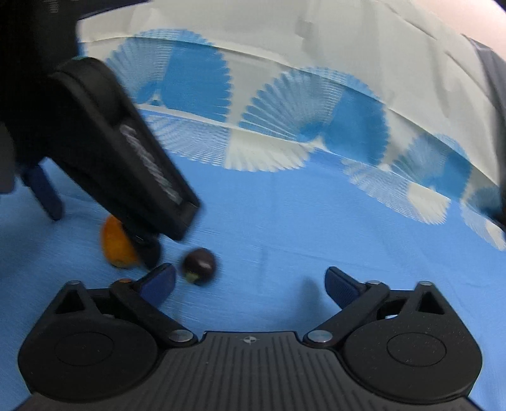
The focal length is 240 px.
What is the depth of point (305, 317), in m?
0.139
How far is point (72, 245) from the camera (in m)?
0.136
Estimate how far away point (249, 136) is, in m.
0.358
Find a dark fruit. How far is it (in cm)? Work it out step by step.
Position in the image: (200, 261)
Edges: (186, 253), (213, 280)
Size in pixels = sqrt((213 - 186)^2 + (280 - 253)^2) = 38 px
Physical size ≈ 2.3 cm
Depth = focal length * physical size / size in pixels = 240 * 2.3 / 38 = 14.5 cm
